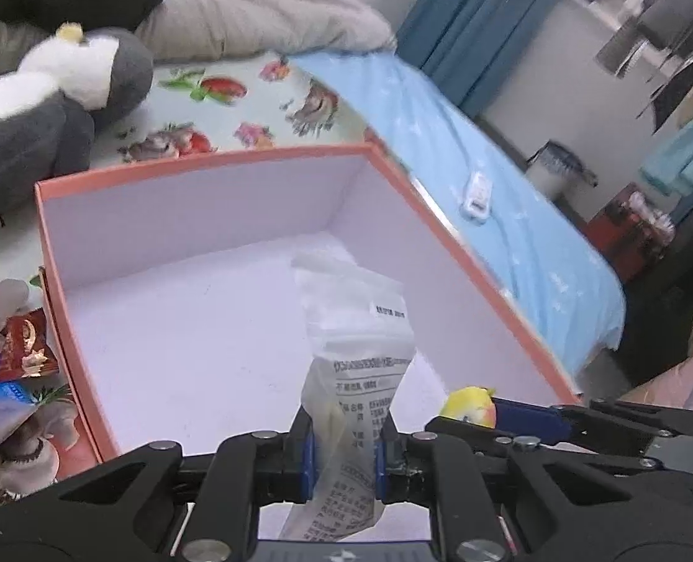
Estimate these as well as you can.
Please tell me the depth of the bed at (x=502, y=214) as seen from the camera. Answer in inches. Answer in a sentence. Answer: The estimated depth of the bed at (x=502, y=214) from the camera is 27.9 inches.
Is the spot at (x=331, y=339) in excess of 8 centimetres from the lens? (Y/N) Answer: Y.
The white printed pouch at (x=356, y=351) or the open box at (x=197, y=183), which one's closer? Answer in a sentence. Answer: In this photo, of the open box at (x=197, y=183) and the white printed pouch at (x=356, y=351), the one closer to the camera is the white printed pouch.
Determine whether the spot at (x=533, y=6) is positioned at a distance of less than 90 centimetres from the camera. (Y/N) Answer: N.
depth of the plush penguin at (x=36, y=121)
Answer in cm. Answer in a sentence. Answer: From the lens, the plush penguin at (x=36, y=121) is about 31.6 centimetres away.
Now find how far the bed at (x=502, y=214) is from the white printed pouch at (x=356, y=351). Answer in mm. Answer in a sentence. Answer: The bed at (x=502, y=214) lies at a distance from the white printed pouch at (x=356, y=351) of about 653 millimetres.
